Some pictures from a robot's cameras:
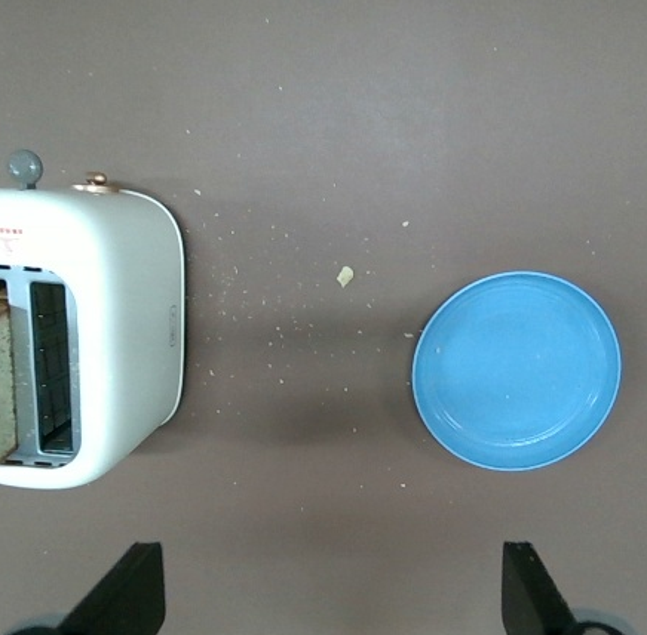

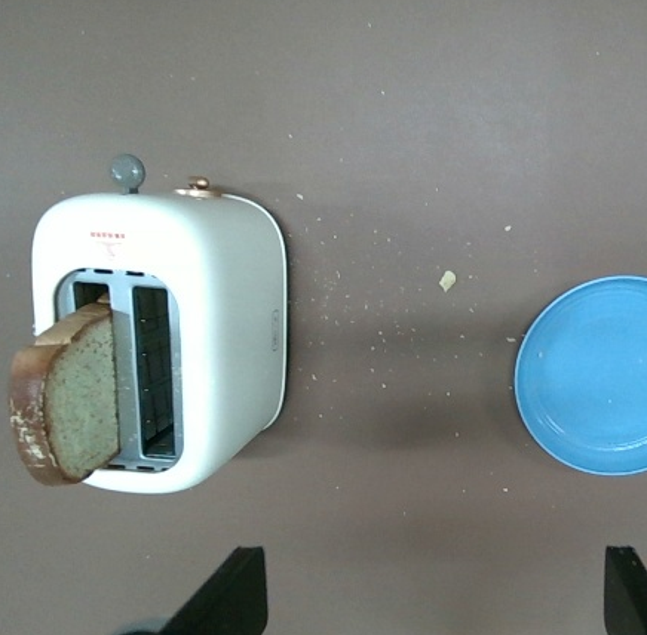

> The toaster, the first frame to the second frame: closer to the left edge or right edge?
right edge
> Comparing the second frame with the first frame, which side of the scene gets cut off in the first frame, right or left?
left
